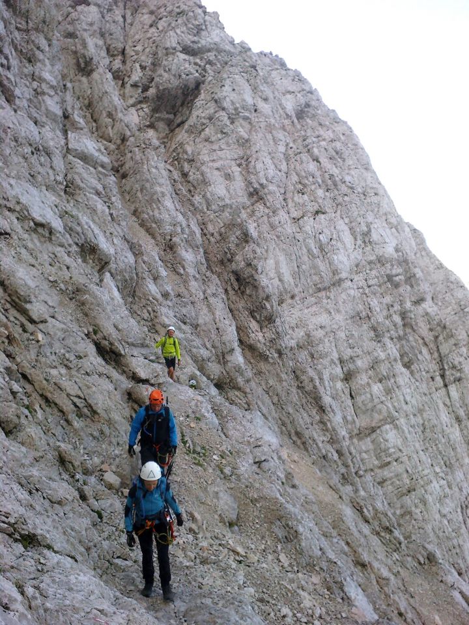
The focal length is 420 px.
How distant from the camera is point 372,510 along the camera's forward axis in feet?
56.3

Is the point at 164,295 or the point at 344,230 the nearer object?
the point at 164,295

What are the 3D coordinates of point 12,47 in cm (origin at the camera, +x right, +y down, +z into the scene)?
(-839, -1002, 1596)

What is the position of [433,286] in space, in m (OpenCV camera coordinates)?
(11.97, -1.59, 25.44)

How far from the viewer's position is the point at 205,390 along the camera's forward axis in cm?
1449

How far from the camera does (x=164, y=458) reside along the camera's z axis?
7.90m

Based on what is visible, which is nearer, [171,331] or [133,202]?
[171,331]

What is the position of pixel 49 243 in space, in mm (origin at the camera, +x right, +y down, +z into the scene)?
(-5419, -2009, 12367)

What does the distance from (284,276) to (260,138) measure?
8.94 meters

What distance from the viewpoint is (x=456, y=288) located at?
82.5 feet

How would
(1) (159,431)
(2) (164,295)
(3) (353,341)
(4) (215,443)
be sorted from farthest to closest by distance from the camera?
(3) (353,341), (2) (164,295), (4) (215,443), (1) (159,431)

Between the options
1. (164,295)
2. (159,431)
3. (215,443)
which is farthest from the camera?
(164,295)

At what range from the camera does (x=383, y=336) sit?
2148 cm

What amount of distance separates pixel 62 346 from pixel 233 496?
226 inches

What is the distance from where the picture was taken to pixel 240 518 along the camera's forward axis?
34.4ft

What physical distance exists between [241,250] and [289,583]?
14.6 meters

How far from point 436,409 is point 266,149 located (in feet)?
55.0

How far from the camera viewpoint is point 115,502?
8.06 m

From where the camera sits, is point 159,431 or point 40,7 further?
point 40,7

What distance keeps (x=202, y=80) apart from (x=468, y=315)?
69.1ft

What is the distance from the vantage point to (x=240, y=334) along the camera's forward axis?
19.4m

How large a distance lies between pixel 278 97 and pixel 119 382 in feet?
77.6

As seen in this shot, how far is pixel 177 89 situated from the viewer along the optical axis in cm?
2547
